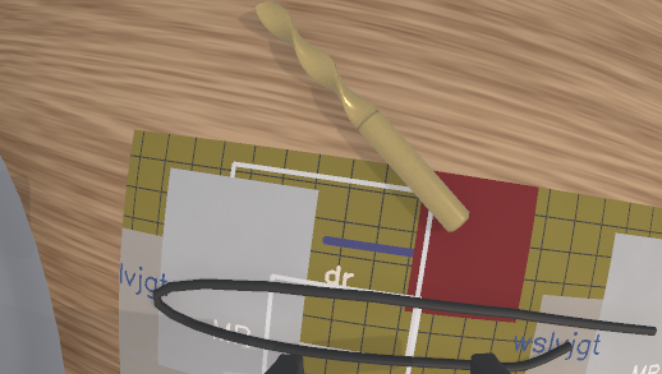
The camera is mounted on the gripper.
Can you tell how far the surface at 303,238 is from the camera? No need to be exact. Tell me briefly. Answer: That's 18 centimetres.
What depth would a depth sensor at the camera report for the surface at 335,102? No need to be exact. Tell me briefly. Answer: That's 18 centimetres.
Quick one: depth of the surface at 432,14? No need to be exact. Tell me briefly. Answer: Its depth is about 18 centimetres.
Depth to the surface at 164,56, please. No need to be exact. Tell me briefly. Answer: The camera is 19 centimetres from the surface at 164,56.
